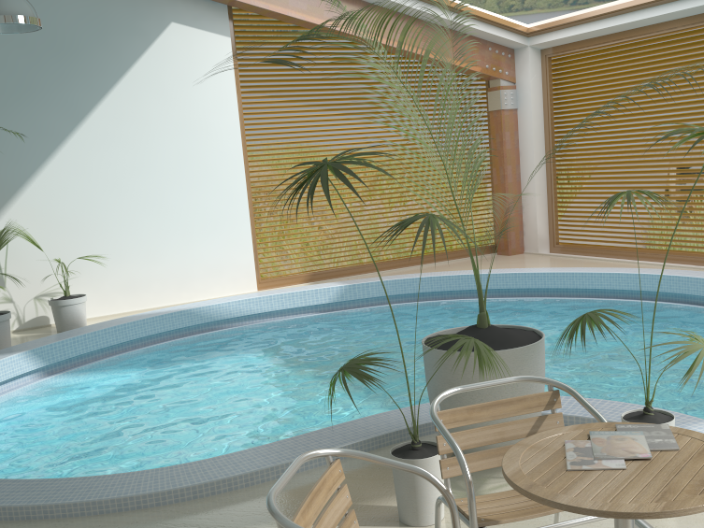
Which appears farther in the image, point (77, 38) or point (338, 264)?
point (338, 264)

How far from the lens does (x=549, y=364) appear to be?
7156 mm

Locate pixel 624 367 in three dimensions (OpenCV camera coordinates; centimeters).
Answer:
(230, 87, 685)

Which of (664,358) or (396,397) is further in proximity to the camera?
(664,358)

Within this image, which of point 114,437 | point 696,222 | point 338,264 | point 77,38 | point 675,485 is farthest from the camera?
point 338,264

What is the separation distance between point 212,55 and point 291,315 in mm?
3383

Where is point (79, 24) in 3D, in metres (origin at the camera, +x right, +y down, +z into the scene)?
(-3.12, -2.73, 9.76)

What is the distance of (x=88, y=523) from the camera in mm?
4045

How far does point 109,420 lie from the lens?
6.68 m

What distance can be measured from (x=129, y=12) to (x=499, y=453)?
840 cm

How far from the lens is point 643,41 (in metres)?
10.8

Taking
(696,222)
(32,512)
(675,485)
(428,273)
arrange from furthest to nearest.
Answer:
(696,222) → (428,273) → (32,512) → (675,485)

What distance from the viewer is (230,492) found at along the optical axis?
4.28m

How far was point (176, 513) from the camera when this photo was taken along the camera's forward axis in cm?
407

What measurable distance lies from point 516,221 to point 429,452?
367 inches

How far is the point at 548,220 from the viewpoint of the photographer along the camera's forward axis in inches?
492

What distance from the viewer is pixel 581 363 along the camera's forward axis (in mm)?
7091

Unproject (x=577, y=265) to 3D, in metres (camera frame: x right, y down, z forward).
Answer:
(3.03, 0.03, 11.03)

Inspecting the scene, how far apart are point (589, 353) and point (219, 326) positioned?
182 inches

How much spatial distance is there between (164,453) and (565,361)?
3.54 m

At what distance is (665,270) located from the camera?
31.4 feet

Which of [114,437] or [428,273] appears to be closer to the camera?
[114,437]

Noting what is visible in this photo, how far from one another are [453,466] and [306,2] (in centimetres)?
870
